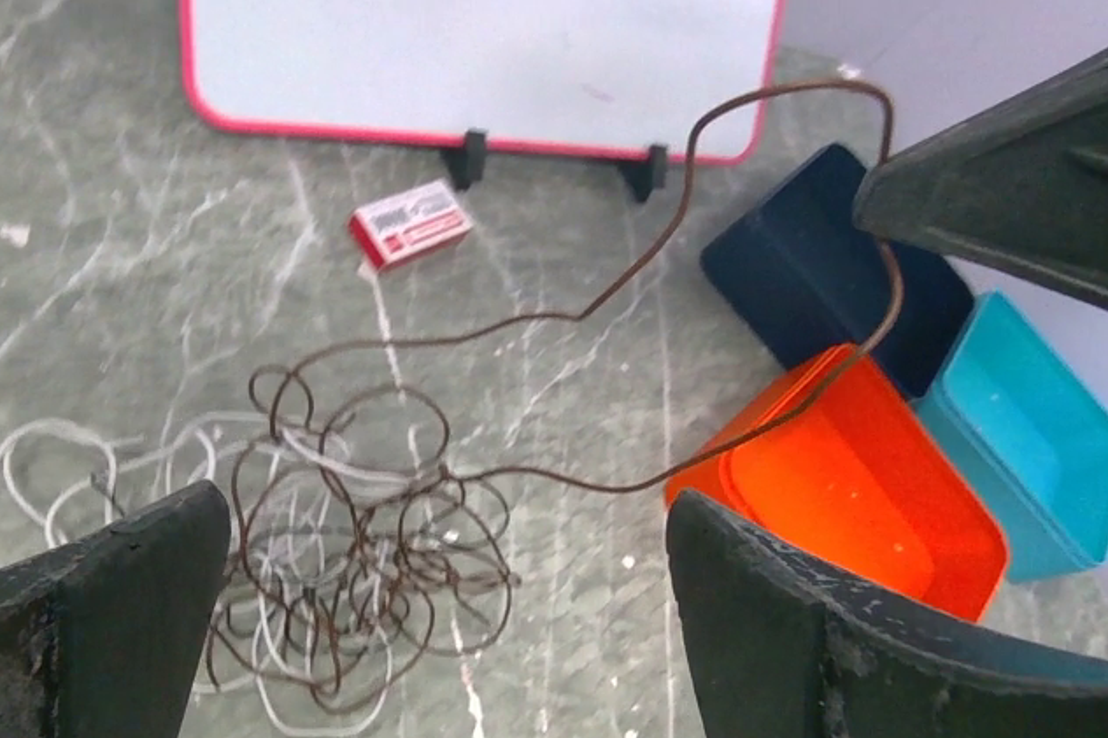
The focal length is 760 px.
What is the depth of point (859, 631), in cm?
7.9
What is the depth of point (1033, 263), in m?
0.149
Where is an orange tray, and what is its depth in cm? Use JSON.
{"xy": [845, 481], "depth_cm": 54.6}
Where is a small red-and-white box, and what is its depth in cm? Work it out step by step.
Location: (412, 223)
Opposite edges: (398, 194), (421, 255)
Size in pixels = √((421 - 398)² + (255 - 194)²) = 65 px
Physical size ≈ 4.1 cm
Distance from the camera = focal length × physical size / size in pixels = 760 × 4.1 / 65 = 47.9 cm
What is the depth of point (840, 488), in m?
0.542
